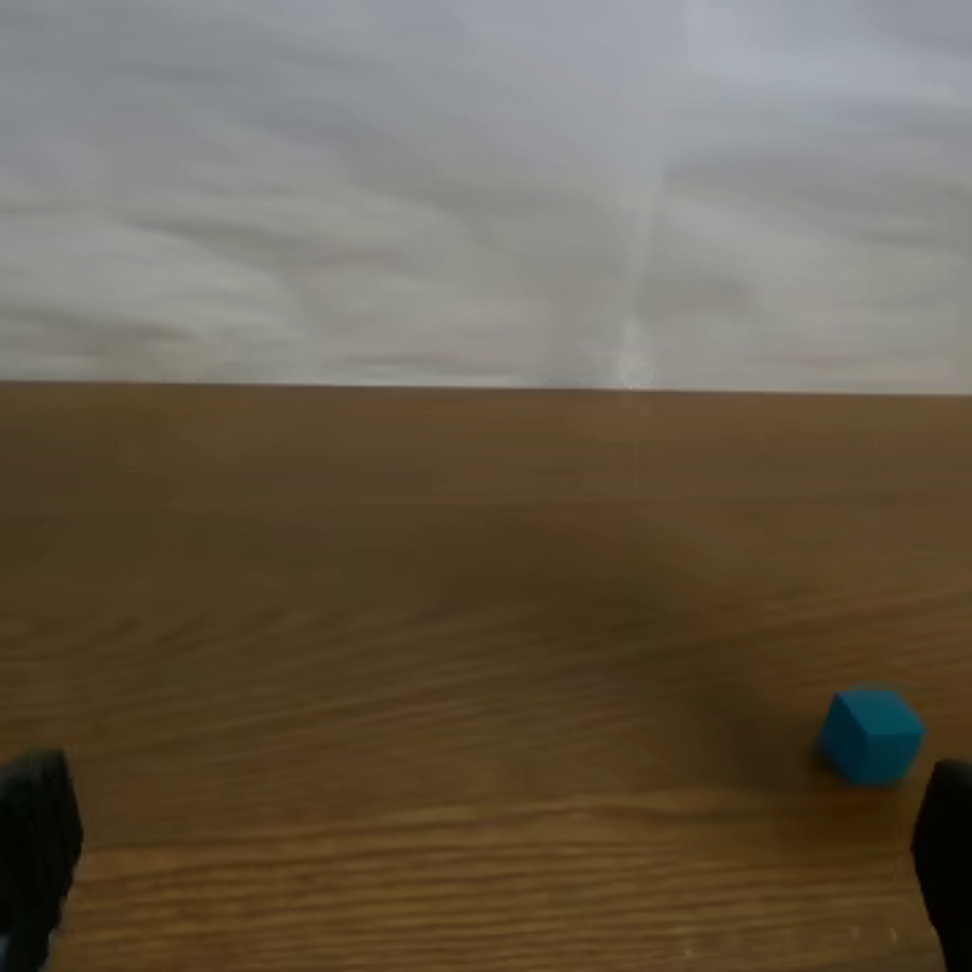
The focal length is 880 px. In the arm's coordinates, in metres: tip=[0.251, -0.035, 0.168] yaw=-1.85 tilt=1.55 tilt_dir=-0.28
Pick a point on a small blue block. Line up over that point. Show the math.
Small blue block: at (873, 730)
Going straight down, the gripper lands: below the image
Error right in the image ≈ 0.153 m
Error up in the image ≈ 0.198 m
Image right, in the arm's axes = (cos(yaw), sin(yaw)) = (cos(-1.85), sin(-1.85)) = (-0.276, -0.961)
Image up, in the arm's axes = (-sin(yaw), cos(yaw)) = (0.961, -0.276)
Move = error right × image right + error up × image up = 0.153 × (-0.276, -0.961) + 0.198 × (0.961, -0.276) = (0.148, -0.202) m
New position = tip + move = (0.251, -0.035) + (0.148, -0.202) = (0.399, -0.237) m
Distance to move = √(0.148² + (-0.202)²) = 0.250 m
Lined up to begin with (within 0.02 m)? 0.250 ≥ 0.02, so no
